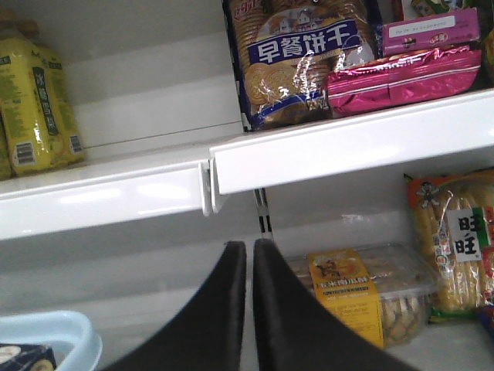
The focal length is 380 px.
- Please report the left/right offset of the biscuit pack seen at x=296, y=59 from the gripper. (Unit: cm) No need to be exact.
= right 7
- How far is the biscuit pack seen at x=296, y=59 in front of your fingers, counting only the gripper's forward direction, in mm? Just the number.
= 402
